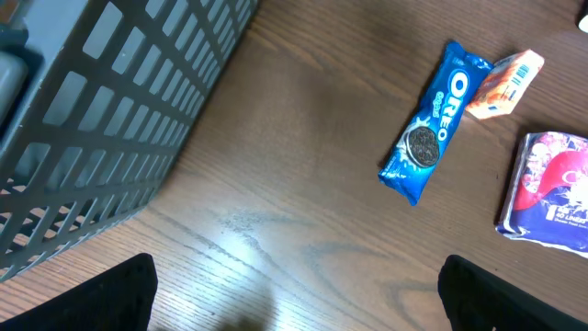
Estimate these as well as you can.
Question: Which gripper-frame move puts the fingers right at the blue packet located at (464, 69), in cm? Just the number. Use signs: + is right and up and forward.
Answer: 19.9, 2.0, 29.5

Question: what's the side-to-side gap from the fingers to the orange packet located at (499, 95)
Give it in cm. Just the number. Count right as positive.
Answer: 22.3

Question: Still short of the orange packet located at (499, 95) after the jaws advance 10cm straight ahead? Answer yes or no.
Answer: yes

